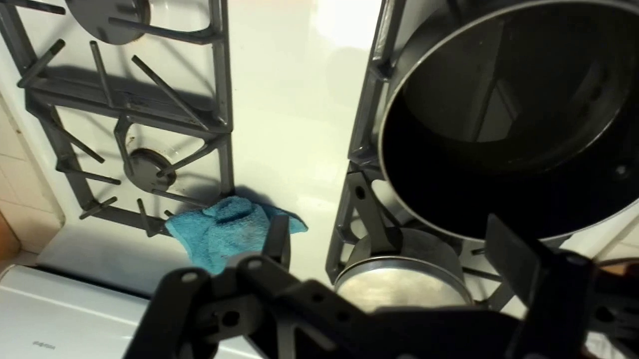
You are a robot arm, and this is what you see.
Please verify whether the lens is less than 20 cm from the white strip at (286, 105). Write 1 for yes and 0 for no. 0
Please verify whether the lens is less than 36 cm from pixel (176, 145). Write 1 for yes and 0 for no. 0
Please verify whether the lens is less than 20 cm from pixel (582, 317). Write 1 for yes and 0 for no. 1
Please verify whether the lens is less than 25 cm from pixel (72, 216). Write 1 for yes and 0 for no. 0
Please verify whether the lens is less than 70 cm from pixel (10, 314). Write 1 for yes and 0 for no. 1
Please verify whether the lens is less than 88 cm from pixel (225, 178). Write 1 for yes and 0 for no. 1
